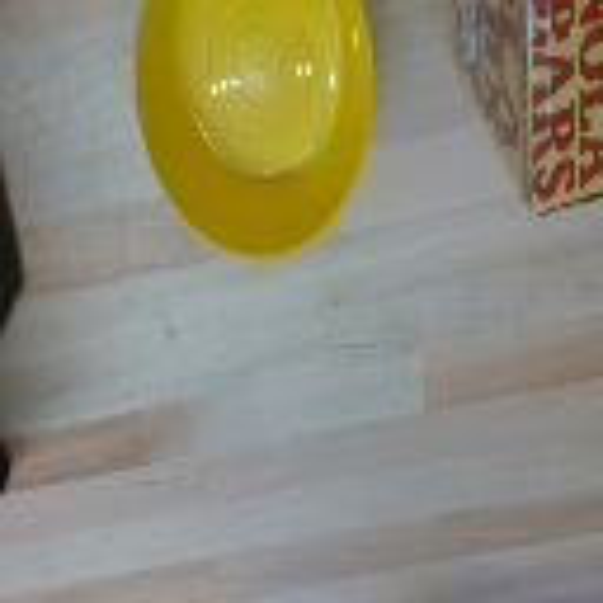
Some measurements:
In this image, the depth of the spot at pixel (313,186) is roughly 0.38 m.
